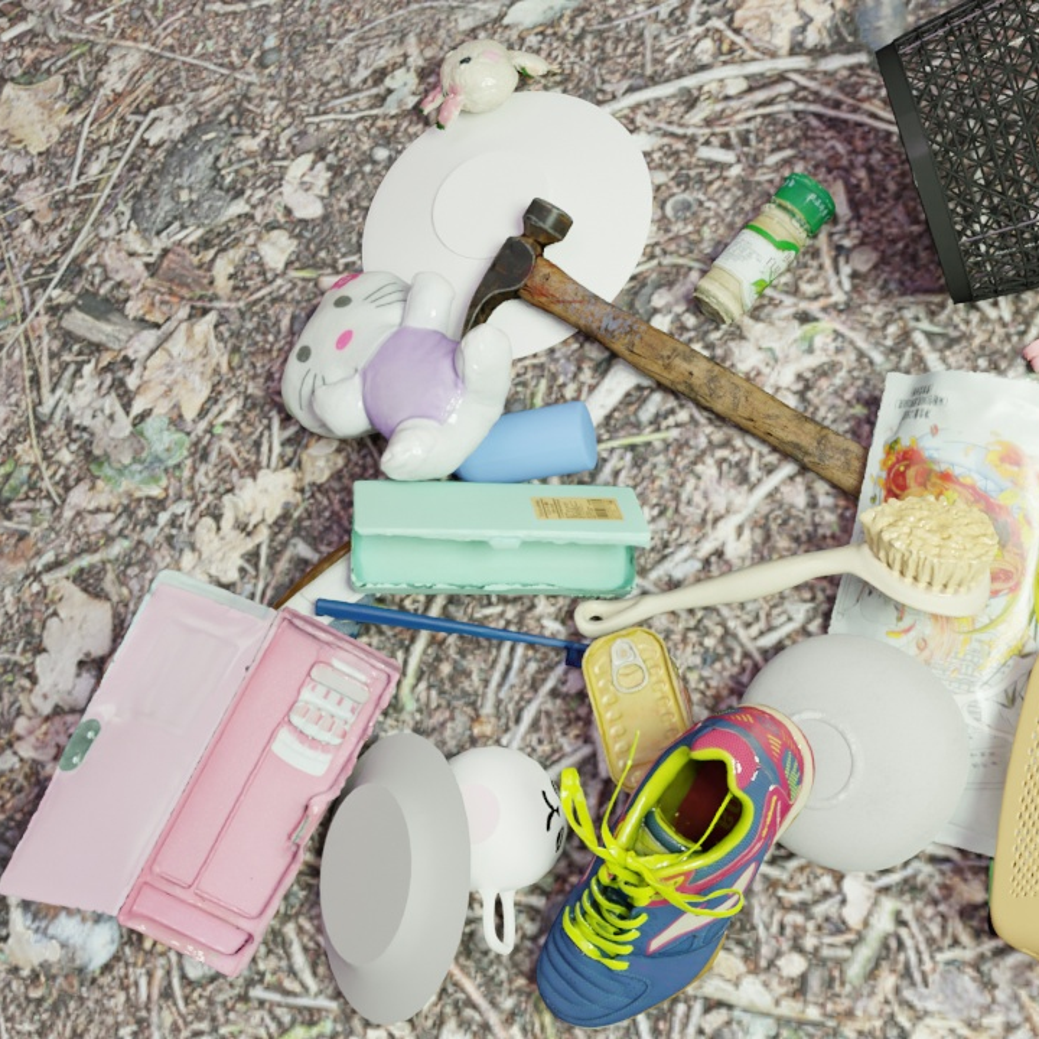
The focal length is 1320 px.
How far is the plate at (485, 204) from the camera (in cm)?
98.3
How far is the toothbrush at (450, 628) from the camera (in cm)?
85.6
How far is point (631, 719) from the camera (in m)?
0.787
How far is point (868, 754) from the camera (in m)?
0.715
